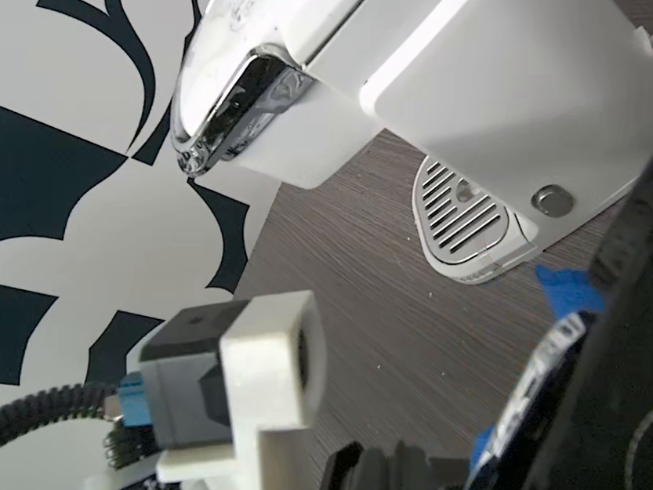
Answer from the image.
Query: Identify the one closer to the camera: the spot at pixel 91,162 or the spot at pixel 429,235.
Result: spot at pixel 429,235
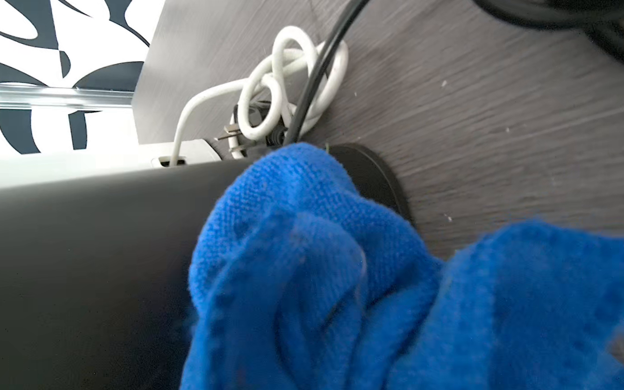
Query: Identify the one closer to the camera: the spot at pixel 439,169 or the spot at pixel 598,211.
Result: spot at pixel 598,211
